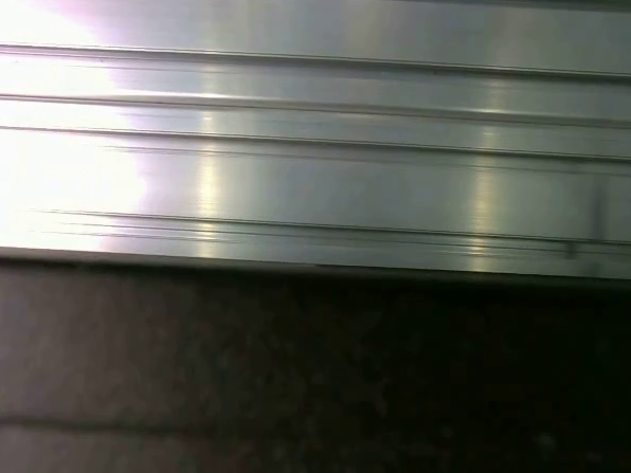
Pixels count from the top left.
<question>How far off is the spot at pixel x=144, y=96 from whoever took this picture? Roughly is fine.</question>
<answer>201 millimeters</answer>
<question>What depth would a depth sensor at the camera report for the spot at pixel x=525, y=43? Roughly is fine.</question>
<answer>197 millimeters</answer>
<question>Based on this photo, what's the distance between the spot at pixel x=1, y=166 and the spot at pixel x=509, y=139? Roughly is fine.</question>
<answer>247 millimeters</answer>
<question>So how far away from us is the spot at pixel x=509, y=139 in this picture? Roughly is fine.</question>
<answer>197 millimeters</answer>
